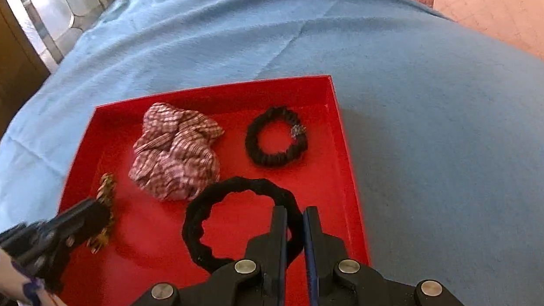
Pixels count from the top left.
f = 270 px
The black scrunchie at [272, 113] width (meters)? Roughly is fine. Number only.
0.05

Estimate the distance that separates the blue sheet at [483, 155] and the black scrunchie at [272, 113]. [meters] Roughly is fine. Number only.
0.20

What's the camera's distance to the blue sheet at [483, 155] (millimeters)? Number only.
201

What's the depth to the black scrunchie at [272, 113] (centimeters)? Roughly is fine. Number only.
23

